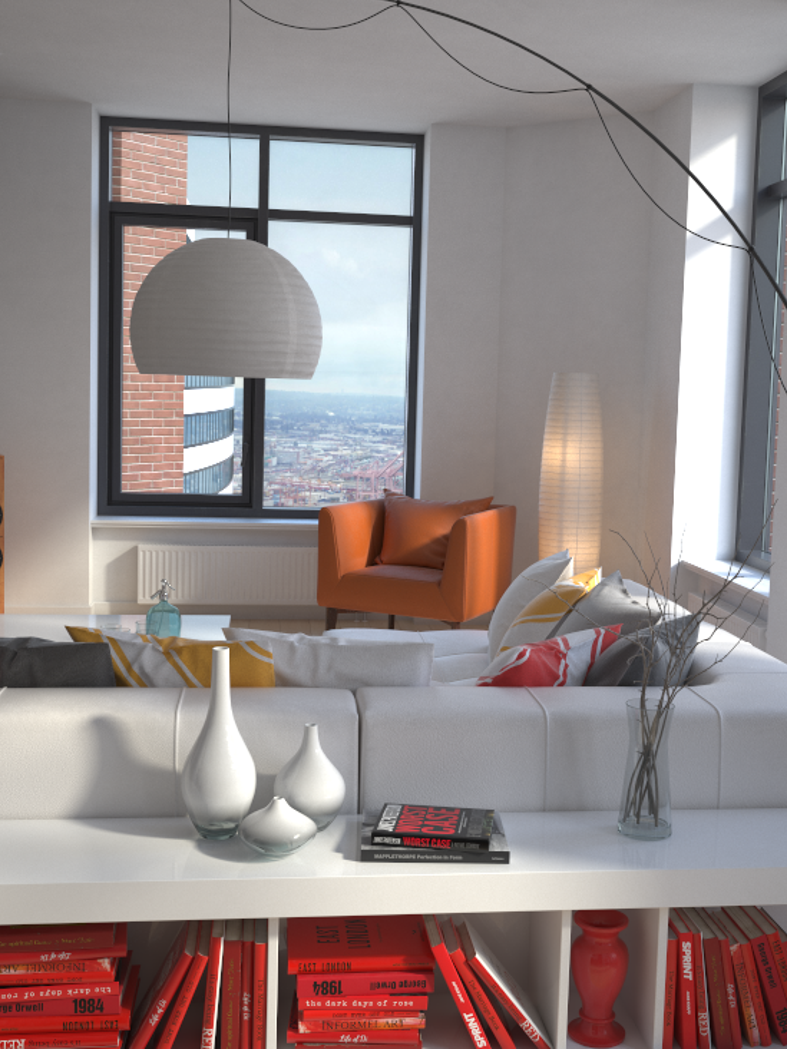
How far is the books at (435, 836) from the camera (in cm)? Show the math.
Opposite edges: (361, 833), (505, 834)
Actual span ≈ 30.3 cm
Span in pixels = sqrt((505 - 361)^2 + (834 - 833)^2) = 144 px
Focal length ≈ 1270 px
Depth = focal length * actual span / span in pixels = 1270 * 30.3 / 144 = 267.2 cm
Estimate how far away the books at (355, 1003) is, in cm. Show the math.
Opposite edges: (298, 1008), (428, 1000)
Actual span ≈ 27.3 cm
Span in pixels = sqrt((428 - 298)^2 + (1008 - 1000)^2) = 130 px
Depth = focal length * actual span / span in pixels = 1270 * 27.3 / 130 = 266.7 cm
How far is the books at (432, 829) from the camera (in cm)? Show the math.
Opposite edges: (372, 827), (492, 834)
Actual span ≈ 24.9 cm
Span in pixels = sqrt((492 - 372)^2 + (834 - 827)^2) = 120 px
Depth = focal length * actual span / span in pixels = 1270 * 24.9 / 120 = 263.5 cm
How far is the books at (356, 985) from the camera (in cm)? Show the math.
Opposite edges: (296, 986), (434, 981)
Actual span ≈ 29.1 cm
Span in pixels = sqrt((434 - 296)^2 + (986 - 981)^2) = 138 px
Depth = focal length * actual span / span in pixels = 1270 * 29.1 / 138 = 267.8 cm
